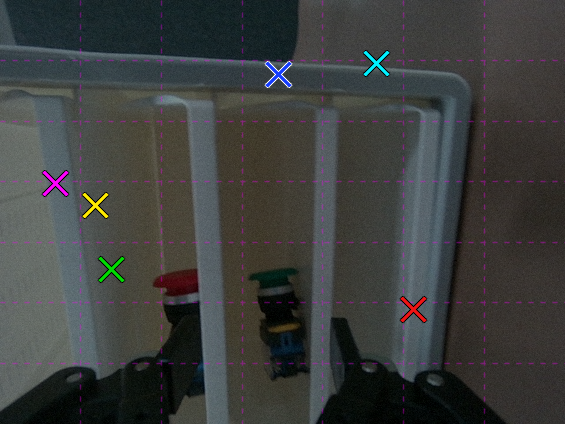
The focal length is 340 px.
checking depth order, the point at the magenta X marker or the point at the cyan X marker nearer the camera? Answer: the point at the magenta X marker
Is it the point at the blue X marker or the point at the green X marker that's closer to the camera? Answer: the point at the blue X marker
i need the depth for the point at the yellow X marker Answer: around 18.4 centimetres
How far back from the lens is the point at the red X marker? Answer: around 23.2 centimetres
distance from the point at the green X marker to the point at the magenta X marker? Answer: around 6.6 centimetres
